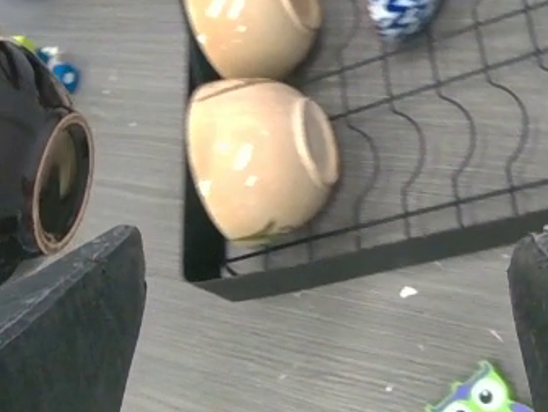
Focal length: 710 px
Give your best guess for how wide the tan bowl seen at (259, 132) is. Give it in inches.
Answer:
My estimate is 4.0 inches.
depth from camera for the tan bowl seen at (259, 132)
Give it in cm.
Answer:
It's roughly 42.7 centimeters from the lens.
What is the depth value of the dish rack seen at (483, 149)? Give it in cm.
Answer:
The depth is 47.4 centimeters.
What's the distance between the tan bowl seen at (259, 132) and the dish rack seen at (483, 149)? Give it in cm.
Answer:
Just about 15.3 centimeters.
